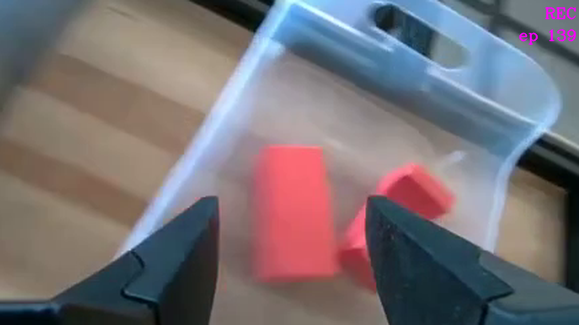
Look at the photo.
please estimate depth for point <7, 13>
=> 160 mm, roughly.
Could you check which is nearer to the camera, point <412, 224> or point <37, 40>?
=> Point <412, 224> is closer.
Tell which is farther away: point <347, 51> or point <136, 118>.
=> Point <347, 51>, by depth.
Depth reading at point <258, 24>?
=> 267 mm from the camera.
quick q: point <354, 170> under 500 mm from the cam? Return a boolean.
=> true
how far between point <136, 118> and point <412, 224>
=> It comes to 177 mm.
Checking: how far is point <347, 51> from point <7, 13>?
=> Around 181 mm, point to point.
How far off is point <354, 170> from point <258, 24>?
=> Straight line: 108 mm.
